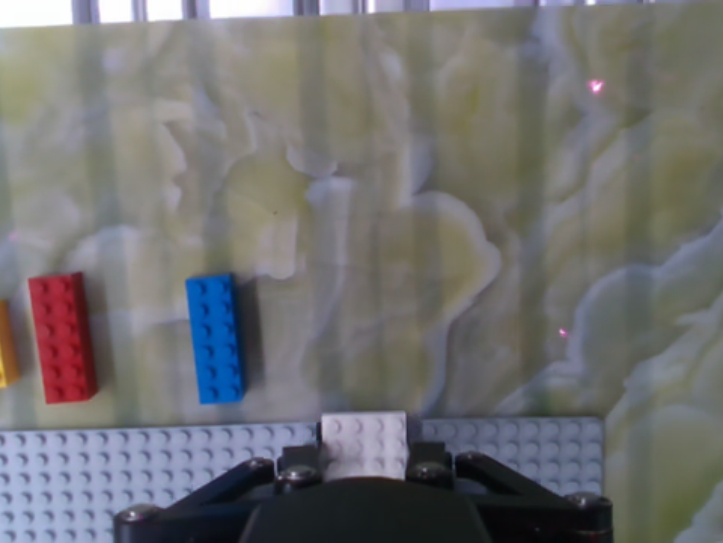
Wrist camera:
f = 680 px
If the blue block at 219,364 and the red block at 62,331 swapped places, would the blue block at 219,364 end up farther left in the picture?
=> yes
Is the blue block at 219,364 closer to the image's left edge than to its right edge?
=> yes
